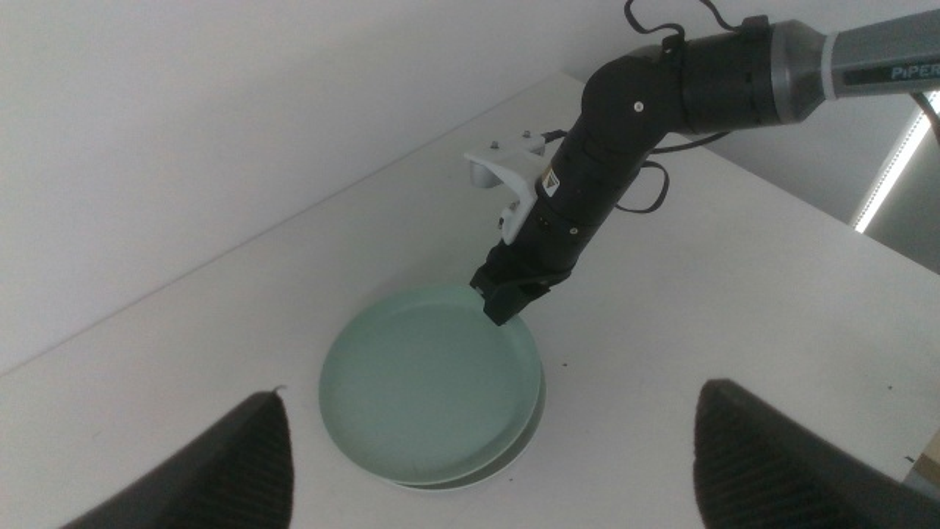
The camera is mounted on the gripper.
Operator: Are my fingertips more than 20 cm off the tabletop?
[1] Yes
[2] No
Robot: 1
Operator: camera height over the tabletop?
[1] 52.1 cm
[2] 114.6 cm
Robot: 1
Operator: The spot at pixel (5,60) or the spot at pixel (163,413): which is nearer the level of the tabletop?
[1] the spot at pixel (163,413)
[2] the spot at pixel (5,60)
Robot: 1
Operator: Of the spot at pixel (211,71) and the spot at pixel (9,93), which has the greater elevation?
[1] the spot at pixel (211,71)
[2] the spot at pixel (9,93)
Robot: 2
